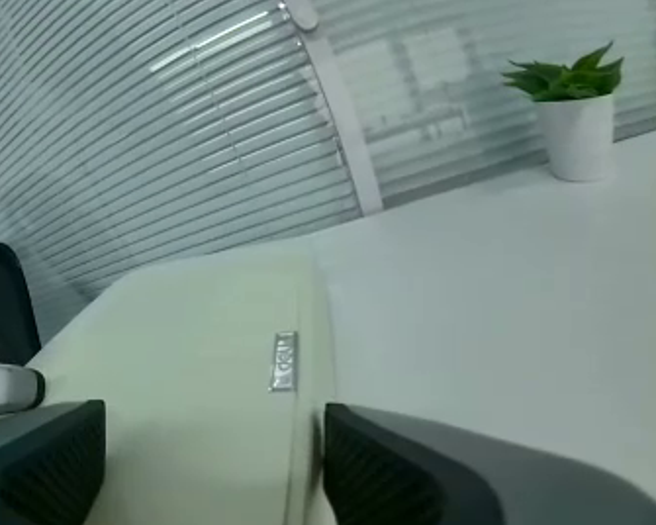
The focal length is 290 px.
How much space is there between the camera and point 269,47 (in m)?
0.37

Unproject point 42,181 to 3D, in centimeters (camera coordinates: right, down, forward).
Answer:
(-55.1, -17.5, 39.0)

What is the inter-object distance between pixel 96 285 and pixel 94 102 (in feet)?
1.26

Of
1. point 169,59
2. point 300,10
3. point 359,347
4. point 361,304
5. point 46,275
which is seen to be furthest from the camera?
point 46,275

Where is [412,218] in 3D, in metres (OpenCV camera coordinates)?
(0.109, -0.055, 0.396)

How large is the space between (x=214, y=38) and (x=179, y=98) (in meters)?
0.11

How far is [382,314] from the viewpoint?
0.25 metres

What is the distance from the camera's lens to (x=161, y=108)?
1.261ft

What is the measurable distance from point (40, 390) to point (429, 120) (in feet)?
1.66

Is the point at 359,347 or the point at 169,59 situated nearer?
the point at 359,347

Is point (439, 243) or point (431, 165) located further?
point (431, 165)

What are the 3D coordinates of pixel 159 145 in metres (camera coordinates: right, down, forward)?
(-0.262, -0.198, 0.408)

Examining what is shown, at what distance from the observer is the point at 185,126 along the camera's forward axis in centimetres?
40.1

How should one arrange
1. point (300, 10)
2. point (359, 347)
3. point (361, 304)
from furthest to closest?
1. point (300, 10)
2. point (361, 304)
3. point (359, 347)

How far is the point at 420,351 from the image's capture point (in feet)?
0.68

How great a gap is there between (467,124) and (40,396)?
0.55 meters

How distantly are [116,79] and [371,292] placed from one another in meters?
0.50

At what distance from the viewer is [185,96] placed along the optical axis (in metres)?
0.38

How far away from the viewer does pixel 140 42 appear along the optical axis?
0.33 metres

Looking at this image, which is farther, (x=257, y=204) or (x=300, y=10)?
(x=257, y=204)

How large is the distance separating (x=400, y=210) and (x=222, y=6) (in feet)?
1.28

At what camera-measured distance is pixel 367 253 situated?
13.69 inches

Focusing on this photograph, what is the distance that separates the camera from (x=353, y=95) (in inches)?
15.36
